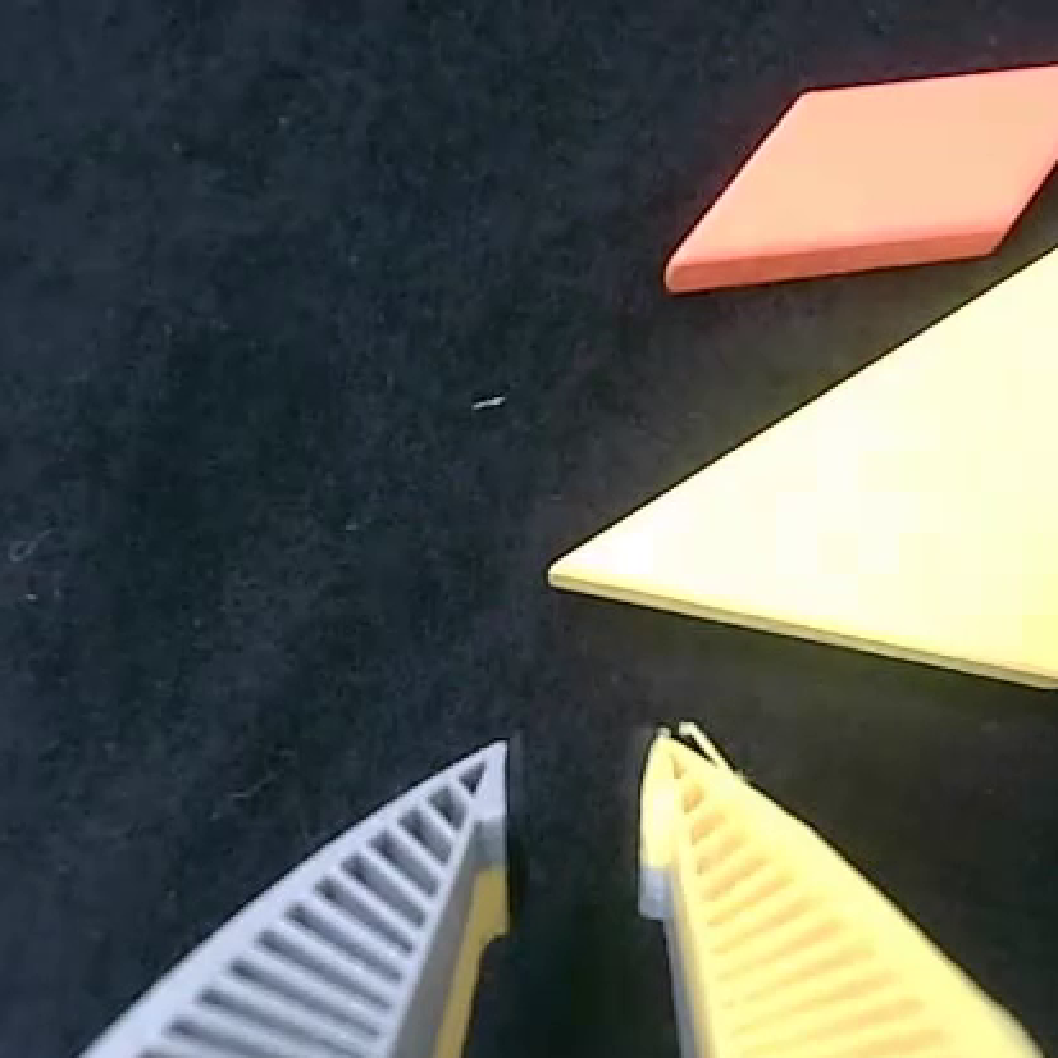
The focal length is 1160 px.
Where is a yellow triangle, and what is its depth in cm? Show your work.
Location: (923, 503)
Edges: (835, 388), (1020, 683)
Size in pixels = sqrt((1020 - 835)^2 + (683 - 388)^2) = 348 px
Actual size ≈ 4.3 cm
Distance = focal length * actual size / size in pixels = 1160 * 4.3 / 348 = 14.3 cm
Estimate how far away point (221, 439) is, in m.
0.150
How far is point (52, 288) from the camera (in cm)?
15.3
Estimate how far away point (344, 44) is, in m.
0.164
